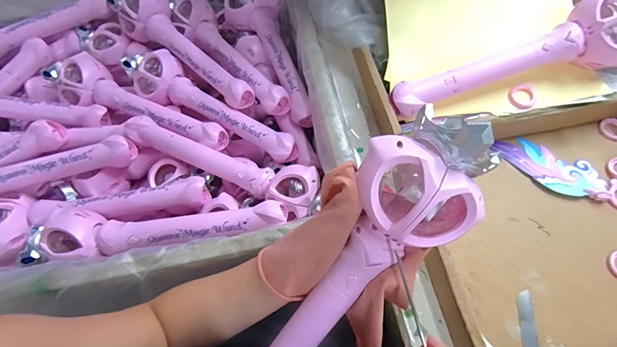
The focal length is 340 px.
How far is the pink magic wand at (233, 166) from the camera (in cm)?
52.5
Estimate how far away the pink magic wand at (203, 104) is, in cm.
59.4
